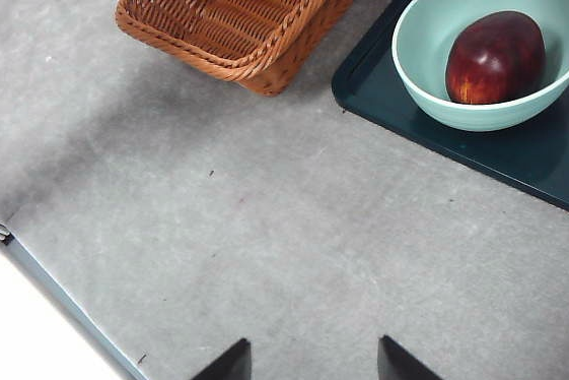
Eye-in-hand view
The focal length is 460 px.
Prompt: The teal bowl @ (x=429, y=25) would vanish from the frame earliest under a pan in which direction, left or right?
Response: left

Prompt: If you pull the teal bowl @ (x=429, y=25) toward the centre of the photo, on which side of it are you, left or right?
Response: left

